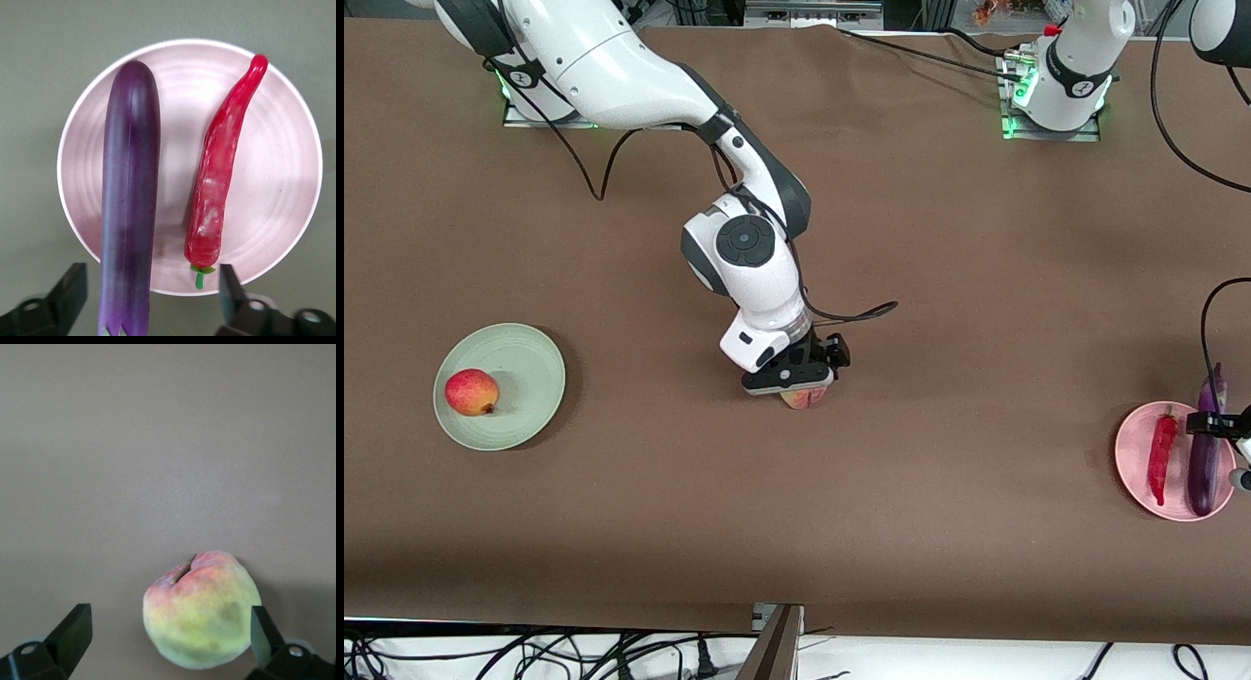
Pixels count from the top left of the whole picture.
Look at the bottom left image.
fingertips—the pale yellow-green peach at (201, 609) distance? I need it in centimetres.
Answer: 2
